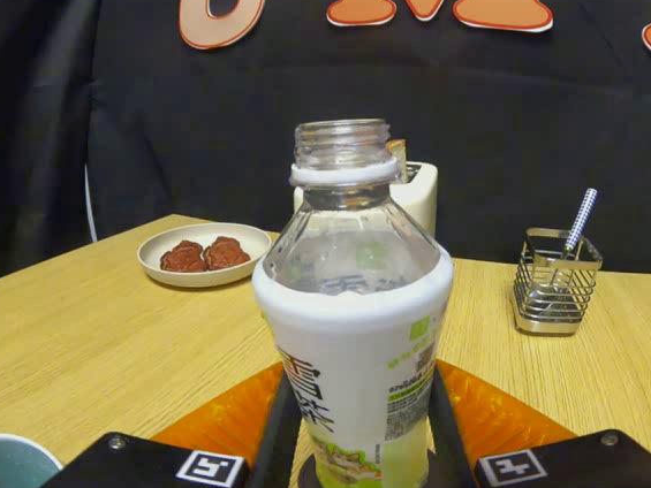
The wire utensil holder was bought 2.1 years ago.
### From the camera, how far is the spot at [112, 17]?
723 mm

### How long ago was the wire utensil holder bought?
2.1 years ago

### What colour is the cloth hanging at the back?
Black

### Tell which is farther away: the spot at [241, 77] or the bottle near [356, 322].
the spot at [241, 77]

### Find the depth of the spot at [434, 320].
96 mm

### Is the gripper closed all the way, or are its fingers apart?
The fingers are apart, with a bottle between them.

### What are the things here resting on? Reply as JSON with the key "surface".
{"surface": "light wood-grain table"}

